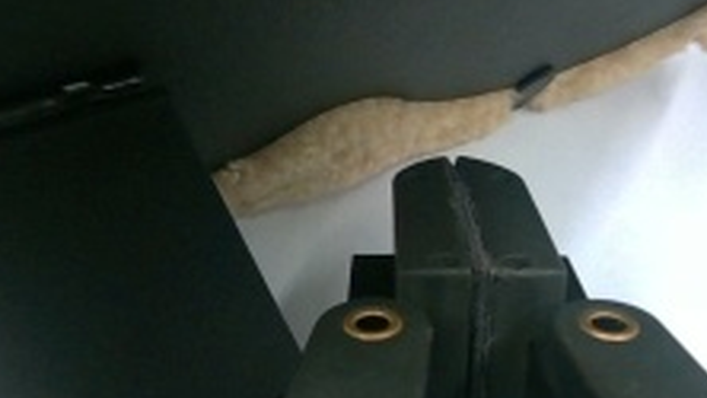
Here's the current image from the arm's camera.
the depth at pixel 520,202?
4.0 in
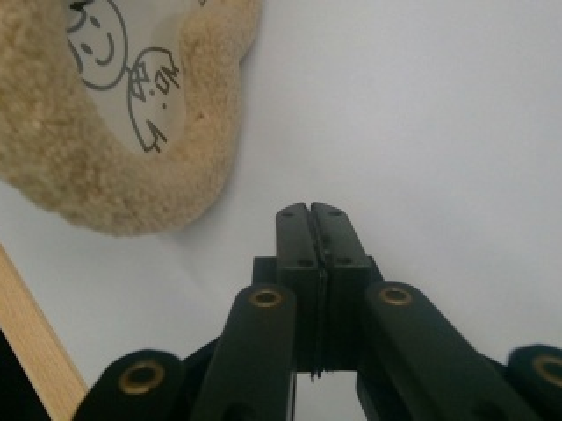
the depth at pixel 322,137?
8.1 in
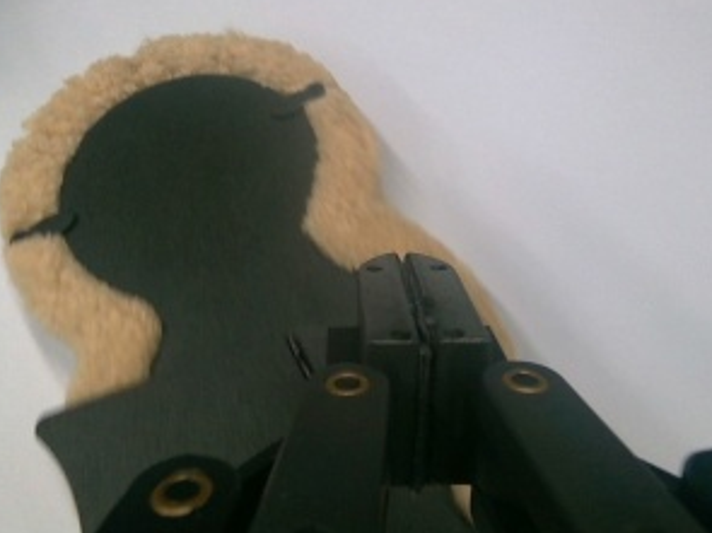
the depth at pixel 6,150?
8.6 in
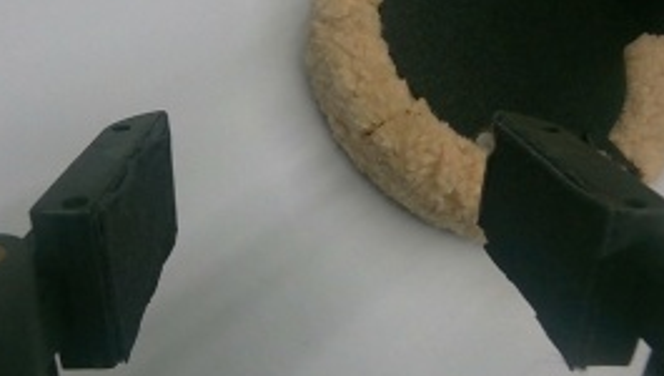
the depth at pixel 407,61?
6.7 in
